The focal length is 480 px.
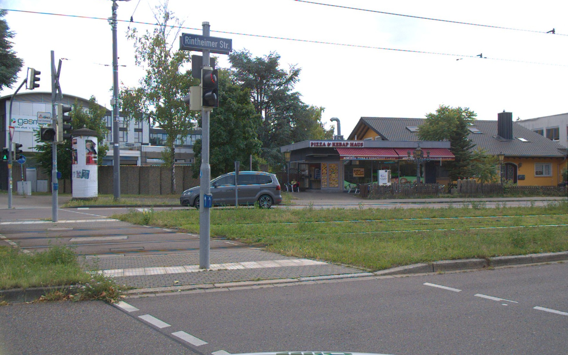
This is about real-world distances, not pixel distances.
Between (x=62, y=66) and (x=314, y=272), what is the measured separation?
12.1 meters

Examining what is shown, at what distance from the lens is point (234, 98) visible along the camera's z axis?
33.4 m

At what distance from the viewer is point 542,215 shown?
17.1 metres

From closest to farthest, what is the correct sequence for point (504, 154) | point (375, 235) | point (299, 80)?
point (375, 235), point (504, 154), point (299, 80)

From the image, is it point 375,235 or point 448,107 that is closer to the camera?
point 375,235

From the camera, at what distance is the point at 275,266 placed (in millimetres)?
7551

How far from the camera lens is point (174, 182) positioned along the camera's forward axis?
3655cm

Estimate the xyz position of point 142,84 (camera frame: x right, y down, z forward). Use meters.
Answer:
(-10.82, -6.35, 35.37)

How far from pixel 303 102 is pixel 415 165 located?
966 inches

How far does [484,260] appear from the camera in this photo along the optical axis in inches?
305

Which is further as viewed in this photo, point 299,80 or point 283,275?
point 299,80

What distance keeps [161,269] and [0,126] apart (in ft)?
164

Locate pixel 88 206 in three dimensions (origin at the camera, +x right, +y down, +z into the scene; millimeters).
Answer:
(-10090, 1542, 24028)

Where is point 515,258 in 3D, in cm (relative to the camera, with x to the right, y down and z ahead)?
(379, 133, 798)

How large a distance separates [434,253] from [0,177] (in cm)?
5276

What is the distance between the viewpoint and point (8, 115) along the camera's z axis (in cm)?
4637

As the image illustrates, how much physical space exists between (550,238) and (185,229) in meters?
9.17

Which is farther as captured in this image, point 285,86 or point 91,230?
point 285,86

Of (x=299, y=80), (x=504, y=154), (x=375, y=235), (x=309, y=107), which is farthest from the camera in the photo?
(x=309, y=107)

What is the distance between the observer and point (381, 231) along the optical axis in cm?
1203

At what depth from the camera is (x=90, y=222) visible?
49.8 ft

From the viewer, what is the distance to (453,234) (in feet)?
36.6

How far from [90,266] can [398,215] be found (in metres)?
12.0
